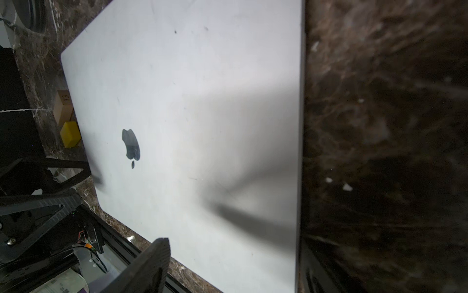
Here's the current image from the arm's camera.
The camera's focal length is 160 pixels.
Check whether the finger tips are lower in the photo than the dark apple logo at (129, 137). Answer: yes
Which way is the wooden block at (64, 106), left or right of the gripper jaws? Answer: left
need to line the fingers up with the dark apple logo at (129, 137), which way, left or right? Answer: left
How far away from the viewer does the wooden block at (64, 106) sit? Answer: 10.2 inches
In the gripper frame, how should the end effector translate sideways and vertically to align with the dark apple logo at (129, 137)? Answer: 3.9 inches left / 1.1 inches up
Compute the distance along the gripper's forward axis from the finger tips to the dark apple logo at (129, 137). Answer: 3.3 inches
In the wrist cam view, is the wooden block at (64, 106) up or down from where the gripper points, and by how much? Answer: 1.2 inches up
